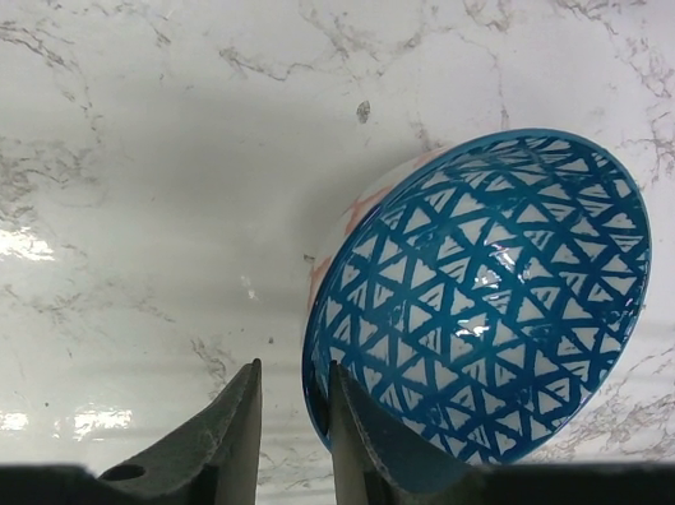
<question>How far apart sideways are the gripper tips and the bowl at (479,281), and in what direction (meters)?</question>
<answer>right 0.073 m</answer>
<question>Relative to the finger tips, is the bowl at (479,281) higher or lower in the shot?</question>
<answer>higher</answer>
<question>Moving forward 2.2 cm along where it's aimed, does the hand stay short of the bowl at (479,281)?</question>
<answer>yes</answer>
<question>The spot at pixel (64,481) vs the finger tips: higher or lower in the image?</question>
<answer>lower</answer>
